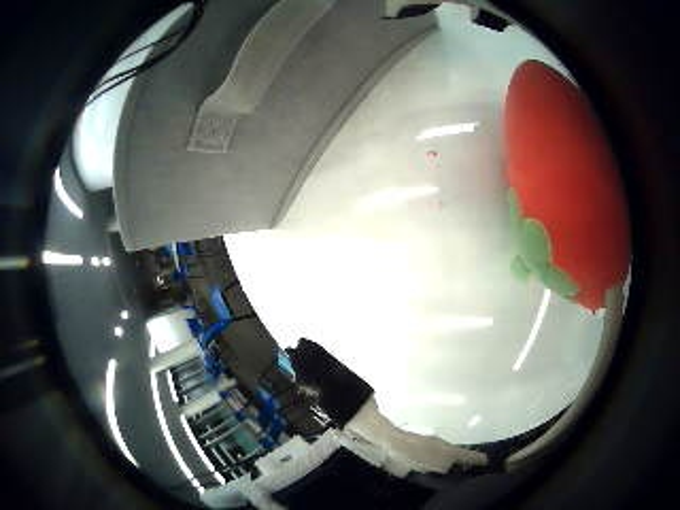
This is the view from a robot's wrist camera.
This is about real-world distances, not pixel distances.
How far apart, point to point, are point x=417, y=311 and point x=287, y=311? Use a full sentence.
Measured in 3D, the distance from point x=417, y=311 to point x=287, y=311 is 16.6 cm.
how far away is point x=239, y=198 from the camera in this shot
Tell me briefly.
The camera depth at point x=239, y=198 is 11.8 cm.
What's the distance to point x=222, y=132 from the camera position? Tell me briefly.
Along the camera's viewing axis, point x=222, y=132 is 6.7 cm out.
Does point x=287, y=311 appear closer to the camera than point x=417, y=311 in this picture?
No.
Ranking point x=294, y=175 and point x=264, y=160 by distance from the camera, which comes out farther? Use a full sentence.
Depth comparison of point x=294, y=175 and point x=264, y=160: the farther is point x=294, y=175.
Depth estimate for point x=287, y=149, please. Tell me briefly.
In camera coordinates, point x=287, y=149 has a depth of 11.3 cm.
